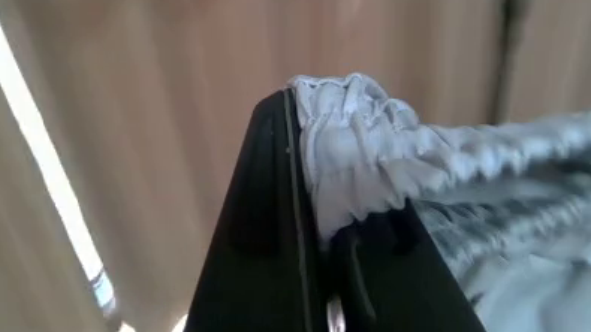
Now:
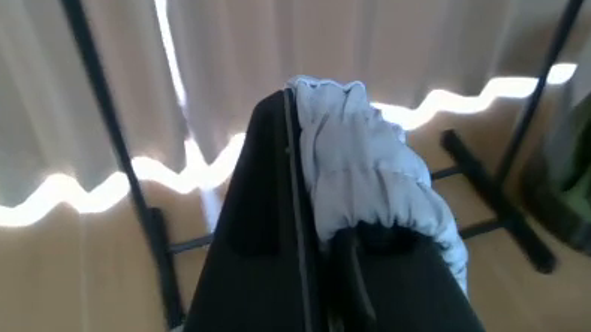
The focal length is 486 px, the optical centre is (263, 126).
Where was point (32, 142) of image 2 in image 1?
out of view
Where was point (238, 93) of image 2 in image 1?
[172, 282]
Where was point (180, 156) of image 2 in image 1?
out of view
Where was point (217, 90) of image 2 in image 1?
[148, 282]
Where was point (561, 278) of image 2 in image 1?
out of view
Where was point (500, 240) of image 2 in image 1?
out of view
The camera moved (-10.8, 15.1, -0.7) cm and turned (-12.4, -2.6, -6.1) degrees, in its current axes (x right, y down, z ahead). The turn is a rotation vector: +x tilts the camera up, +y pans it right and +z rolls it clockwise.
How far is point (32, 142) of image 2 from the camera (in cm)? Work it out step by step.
Same point in image 1: out of view, so can't triangulate
Depth ≈ 99.5 cm
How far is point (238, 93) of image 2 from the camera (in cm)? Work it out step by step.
Same point in image 1: (172, 282)
Lens distortion: small
Without the rotation = (172, 282) rotated by (12.4, 2.6, 6.1) degrees = (188, 163)
Shift in y = 163 - 93 = 70 px
Pixels from centre = 163 - 126 = 37 px
Depth = (focal length * move down - pixels from centre * move ahead) / shift = (486 * 15.1 - 37 * (-0.7)) / 70 = (7338.6 - (-25.9)) / 70 = 7364.5 / 70 = 105.2 cm
